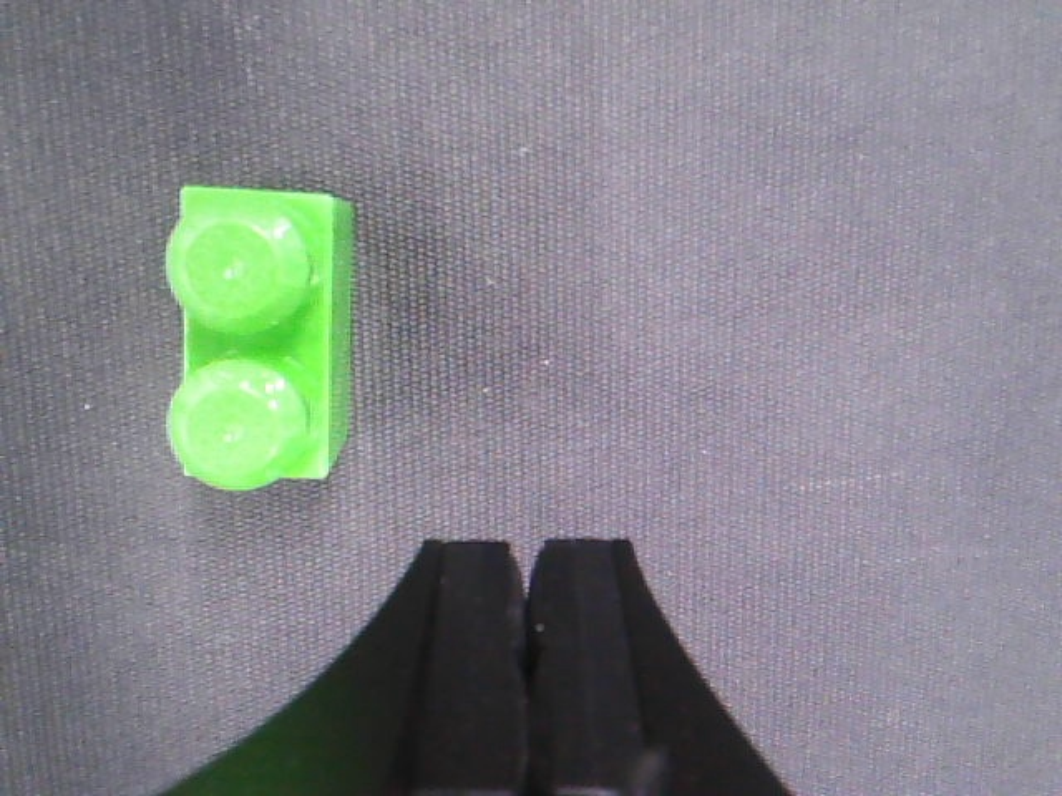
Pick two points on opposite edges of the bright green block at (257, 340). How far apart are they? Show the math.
Actual size ≈ 6.1 cm
Edge pixels: (253, 487), (262, 190)
Size in pixels = √((262 - 253)² + (487 - 190)²) = 297 px
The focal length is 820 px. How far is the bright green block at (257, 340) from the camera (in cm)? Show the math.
Depth = focal length × actual size / size in pixels = 820 × 6.1 / 297 = 16.8 cm
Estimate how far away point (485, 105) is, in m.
0.21
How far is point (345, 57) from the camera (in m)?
0.20
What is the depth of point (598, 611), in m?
0.09
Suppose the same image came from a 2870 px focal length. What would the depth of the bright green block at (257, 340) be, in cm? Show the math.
Depth = focal length × actual size / size in pixels = 2870 × 6.1 / 297 = 58.9 cm
